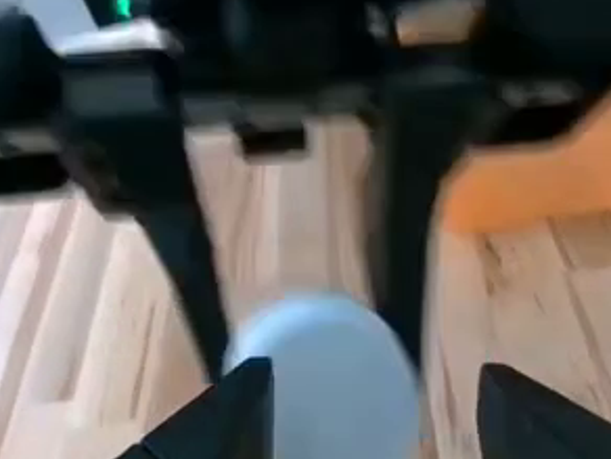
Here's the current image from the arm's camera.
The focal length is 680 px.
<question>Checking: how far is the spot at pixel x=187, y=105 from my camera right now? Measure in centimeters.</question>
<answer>About 17.9 centimeters from the camera.</answer>
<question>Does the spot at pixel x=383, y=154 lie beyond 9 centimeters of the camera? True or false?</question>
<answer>true</answer>
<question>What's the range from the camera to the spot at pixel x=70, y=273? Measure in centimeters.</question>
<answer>The spot at pixel x=70, y=273 sits about 51.9 centimeters away.</answer>
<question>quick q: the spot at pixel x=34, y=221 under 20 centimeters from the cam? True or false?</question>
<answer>false</answer>
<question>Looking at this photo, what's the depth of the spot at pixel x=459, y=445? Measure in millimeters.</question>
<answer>Looks like 339 millimeters.</answer>
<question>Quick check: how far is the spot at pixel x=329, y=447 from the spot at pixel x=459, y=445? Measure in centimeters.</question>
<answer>Somewhere around 23.6 centimeters.</answer>
